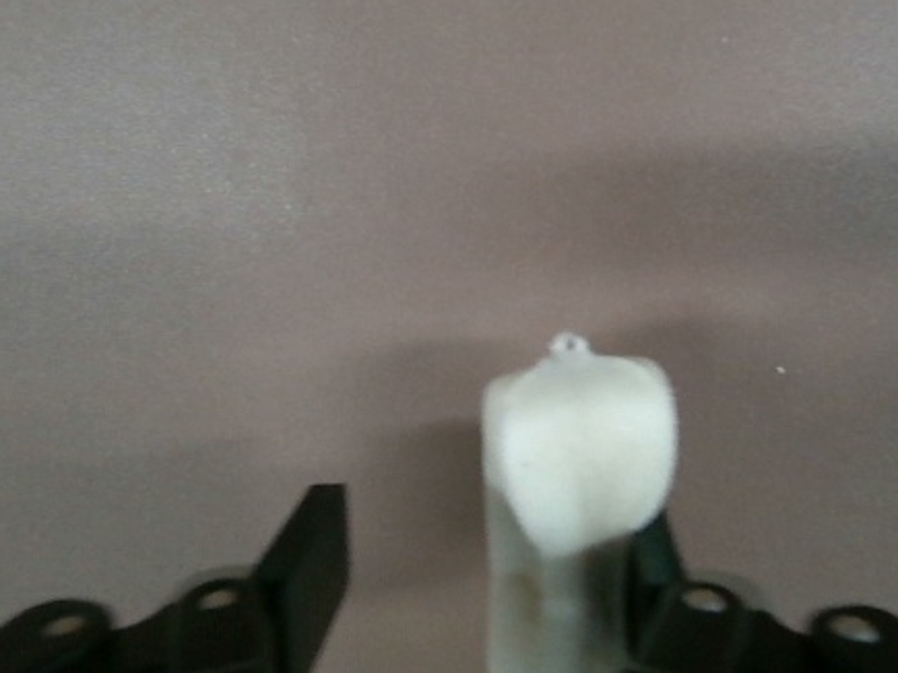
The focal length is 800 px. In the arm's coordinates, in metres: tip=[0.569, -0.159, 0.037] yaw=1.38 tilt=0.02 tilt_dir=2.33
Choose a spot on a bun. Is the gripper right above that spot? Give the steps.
Bun: at (570, 543)
Where the gripper would land: (480, 557)
Error right in the image ≈ 0.017 m
Error up in the image ≈ 0.016 m
Image right, in the arm's axes = (cos(yaw), sin(yaw)) = (cos(1.38), sin(1.38)) = (0.190, 0.982)
Image up, in the arm's axes = (-sin(yaw), cos(yaw)) = (-0.982, 0.190)
Move = error right × image right + error up × image up = 0.017 × (0.190, 0.982) + 0.016 × (-0.982, 0.190) = (-0.012, 0.020) m
Target = tip + move = (0.569, -0.159) + (-0.012, 0.020) = (0.557, -0.139) m
Length of the move = √((-0.012)² + 0.020²) = 0.023 m
Lined up (within 0.02 m)? 0.023 ≥ 0.02, so no
